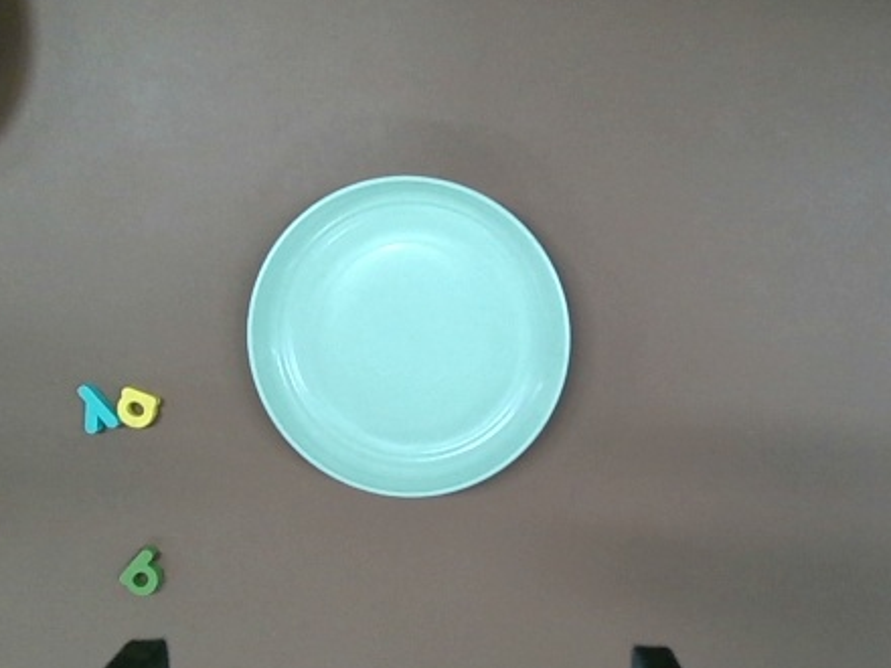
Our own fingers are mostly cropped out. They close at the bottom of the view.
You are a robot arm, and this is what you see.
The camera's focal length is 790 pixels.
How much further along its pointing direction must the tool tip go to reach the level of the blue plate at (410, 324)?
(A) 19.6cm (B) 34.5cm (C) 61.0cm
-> B
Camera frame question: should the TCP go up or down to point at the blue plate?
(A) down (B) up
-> B
